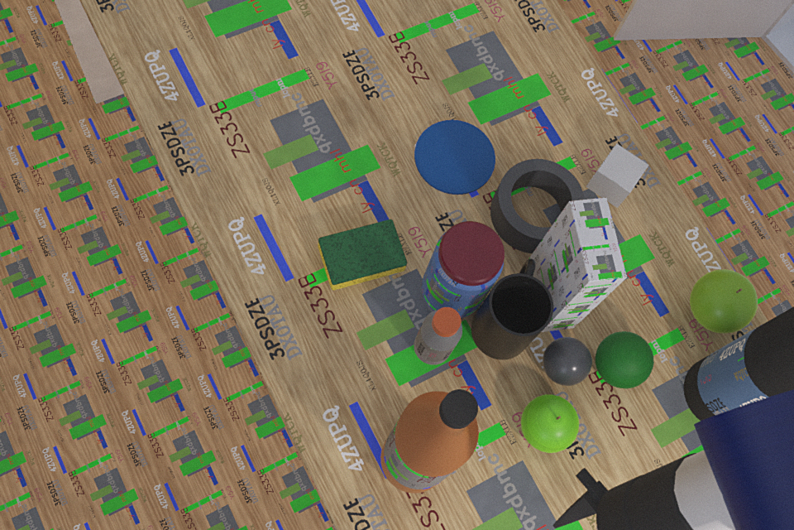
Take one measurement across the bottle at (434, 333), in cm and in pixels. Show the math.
Physical span ≈ 4.2 cm
Edges: (421, 327), (456, 344)
Span in the image = √((456 − 421)² + (344 − 327)²) = 39 px
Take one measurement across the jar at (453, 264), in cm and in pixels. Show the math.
Physical span ≈ 7.3 cm
Edges: (432, 254), (492, 284)
Span in the image = √((492 − 432)² + (284 − 254)²) = 67 px
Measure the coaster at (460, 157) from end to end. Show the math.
Physical span ≈ 10.4 cm
Edges: (414, 157), (495, 157)
Span in the image = 495 − 414 = 81 px
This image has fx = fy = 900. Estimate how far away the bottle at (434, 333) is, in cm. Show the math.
Depth = focal length × physical span ÷ span in the image = 900 × 4.2 ÷ 39 = 96.9 cm
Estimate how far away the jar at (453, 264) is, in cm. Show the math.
Depth = focal length × physical span ÷ span in the image = 900 × 7.3 ÷ 67 = 98.1 cm
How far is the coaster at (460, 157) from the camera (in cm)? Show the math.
Depth = focal length × physical span ÷ span in the image = 900 × 10.4 ÷ 81 = 115.6 cm
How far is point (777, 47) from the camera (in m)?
2.377
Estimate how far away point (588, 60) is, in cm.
122.9
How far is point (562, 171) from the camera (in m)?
1.111
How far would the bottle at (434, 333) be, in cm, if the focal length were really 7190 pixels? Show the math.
Depth = focal length × physical span ÷ span in the image = 7190 × 4.2 ÷ 39 = 774.3 cm
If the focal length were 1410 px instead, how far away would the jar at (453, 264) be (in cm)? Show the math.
Depth = focal length × physical span ÷ span in the image = 1410 × 7.3 ÷ 67 = 153.6 cm
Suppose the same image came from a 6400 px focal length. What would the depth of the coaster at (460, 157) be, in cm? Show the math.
Depth = focal length × physical span ÷ span in the image = 6400 × 10.4 ÷ 81 = 821.7 cm
